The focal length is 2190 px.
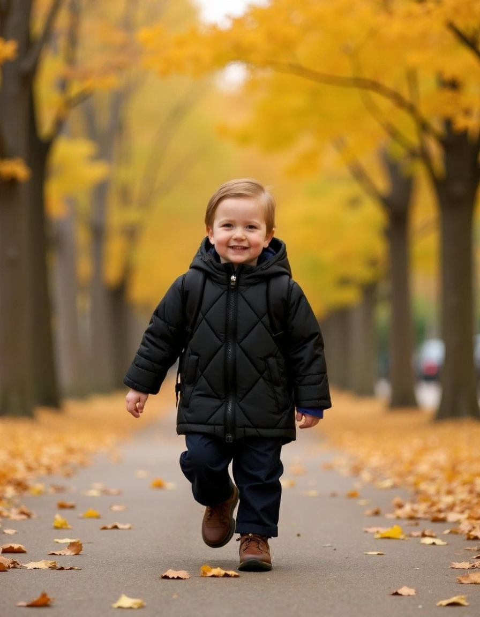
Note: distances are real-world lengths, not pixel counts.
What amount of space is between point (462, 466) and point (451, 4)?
5109mm

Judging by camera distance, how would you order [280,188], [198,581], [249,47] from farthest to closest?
[280,188] → [249,47] → [198,581]

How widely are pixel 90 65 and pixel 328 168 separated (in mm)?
13152

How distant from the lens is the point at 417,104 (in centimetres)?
3444

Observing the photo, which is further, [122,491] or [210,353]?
[122,491]

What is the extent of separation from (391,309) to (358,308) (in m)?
21.9

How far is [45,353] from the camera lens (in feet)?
129

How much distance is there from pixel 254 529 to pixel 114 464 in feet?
43.3

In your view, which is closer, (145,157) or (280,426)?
(280,426)

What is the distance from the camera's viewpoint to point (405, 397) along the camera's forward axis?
44469mm

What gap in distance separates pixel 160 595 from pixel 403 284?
3574 cm

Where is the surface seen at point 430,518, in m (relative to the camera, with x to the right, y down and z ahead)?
(1.28, 1.41, 14.71)

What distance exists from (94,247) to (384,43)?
3273cm

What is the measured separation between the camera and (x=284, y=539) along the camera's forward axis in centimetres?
1320

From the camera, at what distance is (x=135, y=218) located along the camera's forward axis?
63.1 metres

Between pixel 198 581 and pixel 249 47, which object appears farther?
pixel 249 47

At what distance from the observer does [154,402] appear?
65312 mm

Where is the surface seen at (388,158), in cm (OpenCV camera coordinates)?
(309, -313, 4556)

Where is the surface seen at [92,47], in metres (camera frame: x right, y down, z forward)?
(-3.66, -6.46, 54.31)

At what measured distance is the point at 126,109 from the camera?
62.8 meters

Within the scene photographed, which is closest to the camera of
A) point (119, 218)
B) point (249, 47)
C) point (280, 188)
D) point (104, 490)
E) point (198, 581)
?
point (198, 581)

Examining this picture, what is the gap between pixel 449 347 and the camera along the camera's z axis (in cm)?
3328

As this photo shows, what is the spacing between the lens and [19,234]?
3266cm
